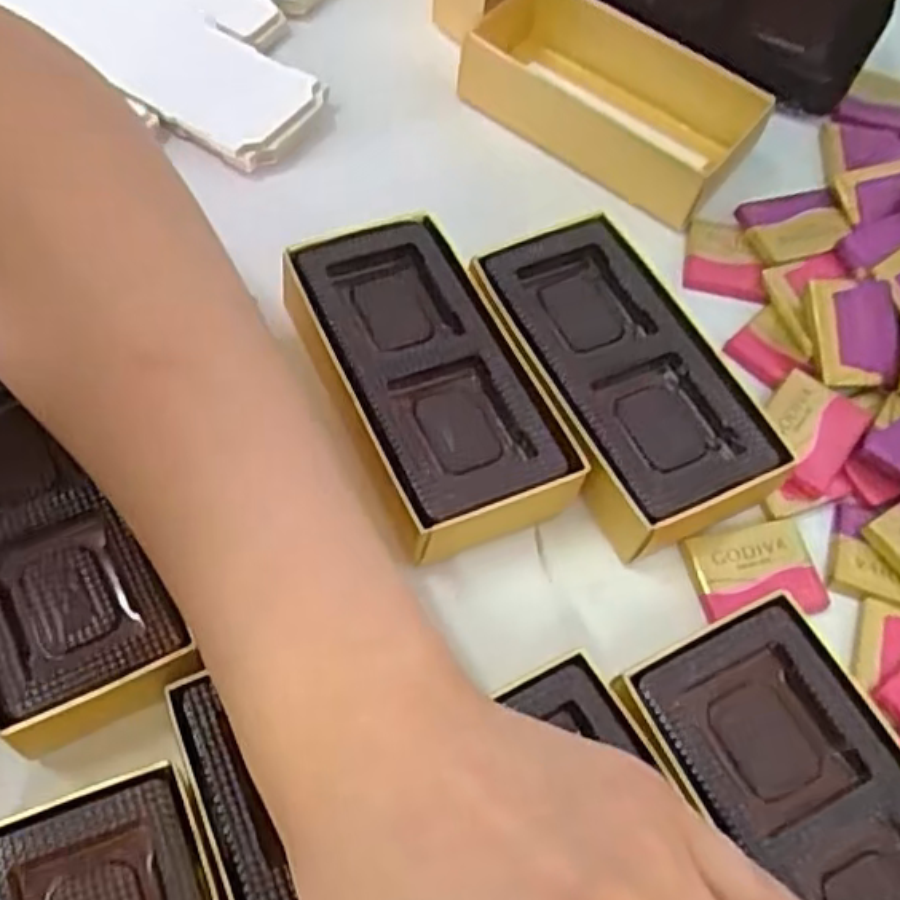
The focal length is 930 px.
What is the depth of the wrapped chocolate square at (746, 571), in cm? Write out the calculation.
Opposite edges: (688, 571), (817, 571)
Real span: about 4.2 cm
Span in pixels = 817 - 688 = 129 px
Distance = focal length * real span / span in pixels = 930 * 4.2 / 129 = 30.3 cm
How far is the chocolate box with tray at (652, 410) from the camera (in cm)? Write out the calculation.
Opposite edges: (563, 225), (712, 523)
Real span: about 11.1 cm
Span in pixels = sqrt((712 - 563)^2 + (523 - 225)^2) = 333 px
Distance = focal length * real span / span in pixels = 930 * 11.1 / 333 = 31.0 cm
